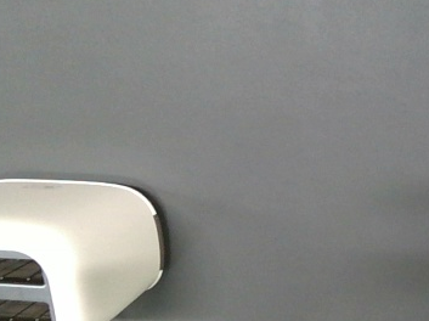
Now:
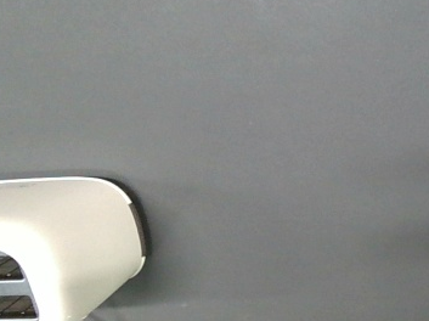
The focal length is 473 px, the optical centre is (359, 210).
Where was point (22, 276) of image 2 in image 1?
[43, 282]
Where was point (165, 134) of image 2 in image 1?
[199, 147]
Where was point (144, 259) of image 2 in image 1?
[161, 272]
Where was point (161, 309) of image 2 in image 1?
out of view
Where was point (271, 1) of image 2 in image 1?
[323, 27]
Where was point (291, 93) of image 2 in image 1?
[332, 118]
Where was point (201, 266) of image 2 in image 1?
[218, 285]
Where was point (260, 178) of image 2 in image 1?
[291, 200]
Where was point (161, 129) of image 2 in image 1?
[195, 142]
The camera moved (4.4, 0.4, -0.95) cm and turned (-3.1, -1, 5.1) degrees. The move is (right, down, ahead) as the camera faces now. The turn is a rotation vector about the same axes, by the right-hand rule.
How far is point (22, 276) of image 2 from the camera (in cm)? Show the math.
Match in image 1: (43, 282)
Lens distortion: too large to triangulate
Depth by eye ≈ 44.2 cm
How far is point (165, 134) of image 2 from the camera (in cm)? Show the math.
Match in image 1: (199, 147)
Lens distortion: small
With the camera's turn undone = (199, 147) rotated by (3.1, 1, -5.1) degrees = (201, 135)
Parallax in x = 201 - 165 = 36 px
Pixels from centre = 201 - 359 = -158 px
Depth = (focal length * move right - pixels from centre * move ahead) / parallax = (473 * 4.4 - (-158) * (-0.95)) / 36 = (2081.2 - 150.1) / 36 = 1931.1 / 36 = 53.6 cm
